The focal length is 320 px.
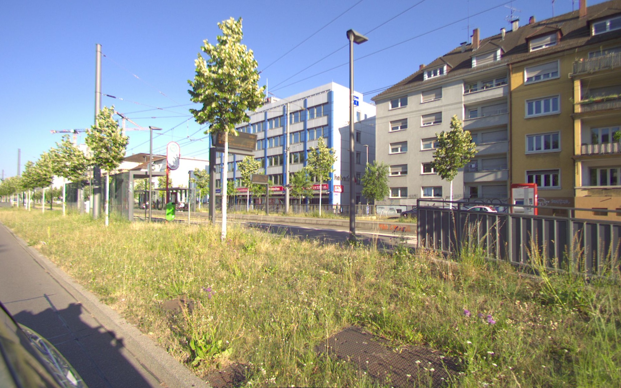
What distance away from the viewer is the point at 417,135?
3834 cm

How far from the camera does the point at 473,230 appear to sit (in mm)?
5049

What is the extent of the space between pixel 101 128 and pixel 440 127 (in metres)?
33.2

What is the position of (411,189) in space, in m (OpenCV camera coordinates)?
(12.69, -0.35, 38.73)

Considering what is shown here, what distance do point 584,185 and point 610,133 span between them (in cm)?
448

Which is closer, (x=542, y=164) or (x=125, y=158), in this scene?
(x=125, y=158)

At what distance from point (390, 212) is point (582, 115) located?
2063 cm

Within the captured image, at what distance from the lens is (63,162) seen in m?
21.4

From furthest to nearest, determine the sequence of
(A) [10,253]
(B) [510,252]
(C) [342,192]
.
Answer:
(C) [342,192]
(A) [10,253]
(B) [510,252]

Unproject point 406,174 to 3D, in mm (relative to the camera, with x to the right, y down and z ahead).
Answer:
(13831, -2477, 44448)

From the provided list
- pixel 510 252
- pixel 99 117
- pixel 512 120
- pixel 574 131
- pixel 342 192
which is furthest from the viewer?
pixel 342 192

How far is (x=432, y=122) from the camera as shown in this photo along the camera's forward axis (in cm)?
3740

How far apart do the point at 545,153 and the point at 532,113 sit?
391cm

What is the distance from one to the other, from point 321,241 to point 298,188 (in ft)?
127

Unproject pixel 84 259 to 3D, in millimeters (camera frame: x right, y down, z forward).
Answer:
(-4963, 1447, 7244)

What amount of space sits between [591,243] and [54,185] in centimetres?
3629

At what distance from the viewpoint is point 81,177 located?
22.5 meters

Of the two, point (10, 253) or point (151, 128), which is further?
point (151, 128)

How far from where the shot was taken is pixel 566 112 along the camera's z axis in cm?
2866

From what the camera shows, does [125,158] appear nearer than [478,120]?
Yes

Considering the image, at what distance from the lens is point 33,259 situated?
325 inches

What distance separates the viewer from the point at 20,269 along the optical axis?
23.4 ft

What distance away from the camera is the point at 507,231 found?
4.72 metres
